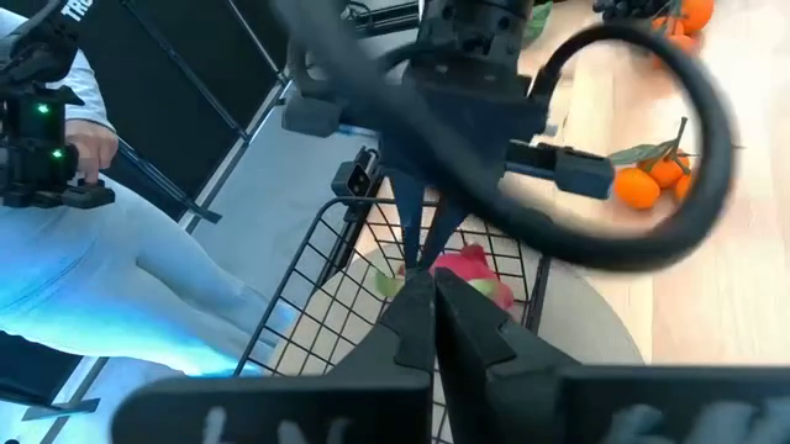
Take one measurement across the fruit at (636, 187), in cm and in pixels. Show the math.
True span ≈ 3.5 cm
Endpoints: (626, 203), (646, 173)
Span in pixels = √((646 − 626)² + (203 − 173)²) = 36 px
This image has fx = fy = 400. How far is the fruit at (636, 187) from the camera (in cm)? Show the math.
Depth = focal length × true span ÷ span in pixels = 400 × 3.5 ÷ 36 = 38.9 cm
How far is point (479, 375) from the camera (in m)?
0.066
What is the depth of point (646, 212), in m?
0.400
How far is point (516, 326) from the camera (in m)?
0.070
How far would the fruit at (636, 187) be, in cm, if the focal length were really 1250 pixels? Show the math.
Depth = focal length × true span ÷ span in pixels = 1250 × 3.5 ÷ 36 = 121.5 cm
